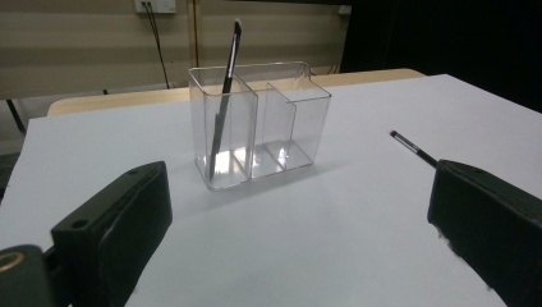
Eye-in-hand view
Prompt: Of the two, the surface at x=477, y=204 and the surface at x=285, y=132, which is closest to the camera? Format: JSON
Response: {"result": "surface at x=477, y=204"}

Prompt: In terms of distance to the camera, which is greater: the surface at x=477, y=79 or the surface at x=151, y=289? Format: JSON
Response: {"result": "surface at x=477, y=79"}

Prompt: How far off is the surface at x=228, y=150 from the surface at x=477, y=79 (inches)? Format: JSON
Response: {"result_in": 50.2}

